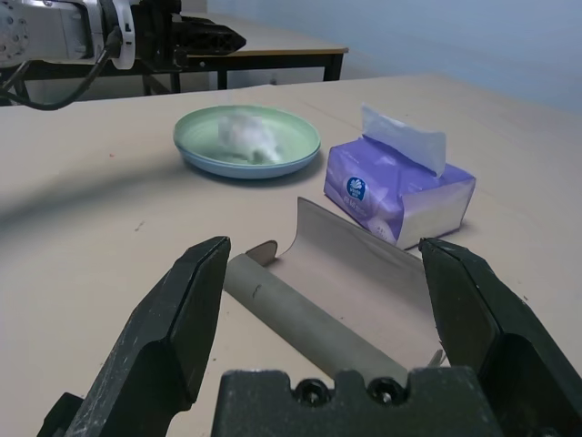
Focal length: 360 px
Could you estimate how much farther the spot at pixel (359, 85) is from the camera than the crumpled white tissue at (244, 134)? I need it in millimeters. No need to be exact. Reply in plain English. Just about 447 millimetres.
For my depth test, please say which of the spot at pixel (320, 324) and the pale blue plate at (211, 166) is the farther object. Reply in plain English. The pale blue plate at (211, 166), by depth.
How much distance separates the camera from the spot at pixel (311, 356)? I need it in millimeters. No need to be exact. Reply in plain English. Close to 228 millimetres.
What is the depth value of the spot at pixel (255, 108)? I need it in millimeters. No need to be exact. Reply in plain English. Looks like 540 millimetres.
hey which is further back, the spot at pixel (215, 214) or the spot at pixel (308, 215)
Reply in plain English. The spot at pixel (215, 214), I'd say.
